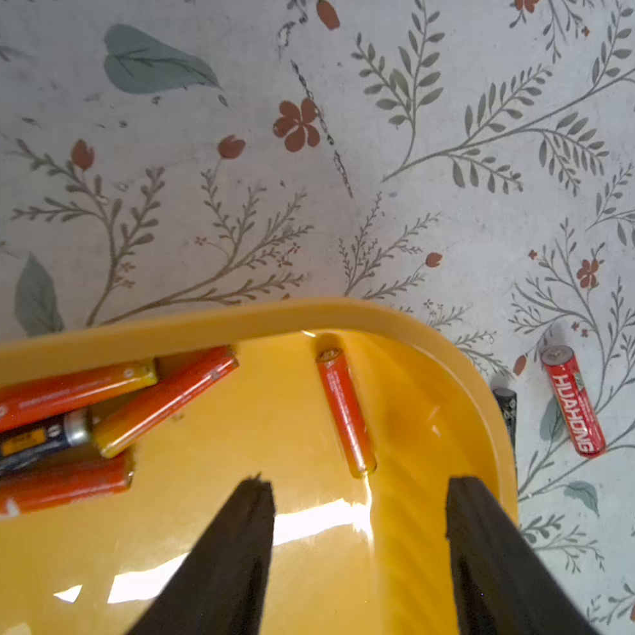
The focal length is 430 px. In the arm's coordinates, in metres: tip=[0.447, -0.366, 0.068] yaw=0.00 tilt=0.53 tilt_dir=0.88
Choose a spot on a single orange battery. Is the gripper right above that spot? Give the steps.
Single orange battery: at (345, 409)
Going straight down, the gripper lands at: (311, 397)
Error right in the picture ≈ 0.011 m
Error up in the picture ≈ -0.004 m
Picture right, in the arm's axes = (cos(yaw), sin(yaw)) = (cos(0.00), sin(0.00)) = (1.000, 0.000)
Picture up, in the arm's axes = (-sin(yaw), cos(yaw)) = (0.000, 1.000)
Move = error right × picture right + error up × picture up = 0.011 × (1.000, 0.000) + (-0.004) × (0.000, 1.000) = (0.011, -0.004) m
New position = tip + move = (0.447, -0.366) + (0.011, -0.004) = (0.458, -0.370) m
Length of the move = √(0.011² + (-0.004)²) = 0.012 m
Lined up (within 0.02 m)? 0.012 < 0.02, so yes
